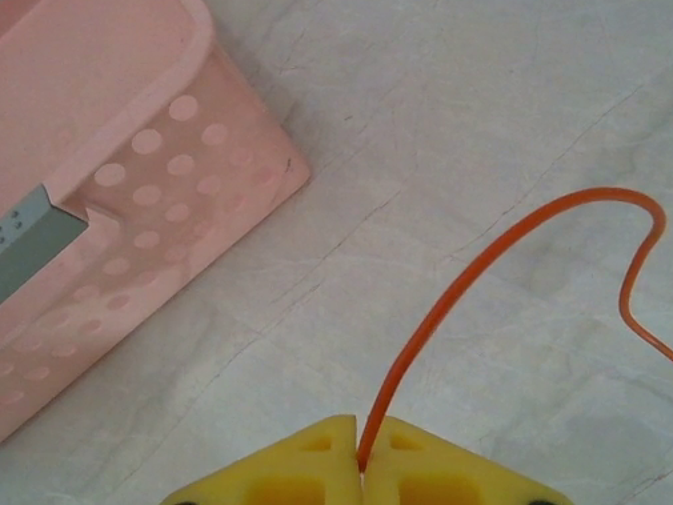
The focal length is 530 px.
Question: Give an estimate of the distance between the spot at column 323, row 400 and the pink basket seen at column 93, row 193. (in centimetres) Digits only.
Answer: 9.7

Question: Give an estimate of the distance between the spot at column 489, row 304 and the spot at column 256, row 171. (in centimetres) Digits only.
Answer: 9.3

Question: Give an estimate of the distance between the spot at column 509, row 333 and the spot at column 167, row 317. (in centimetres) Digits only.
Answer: 13.7

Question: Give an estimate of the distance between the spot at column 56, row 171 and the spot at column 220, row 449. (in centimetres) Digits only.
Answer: 10.9

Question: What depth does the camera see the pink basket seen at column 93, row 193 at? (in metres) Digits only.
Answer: 0.149

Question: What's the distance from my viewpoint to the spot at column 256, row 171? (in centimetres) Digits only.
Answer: 18.8

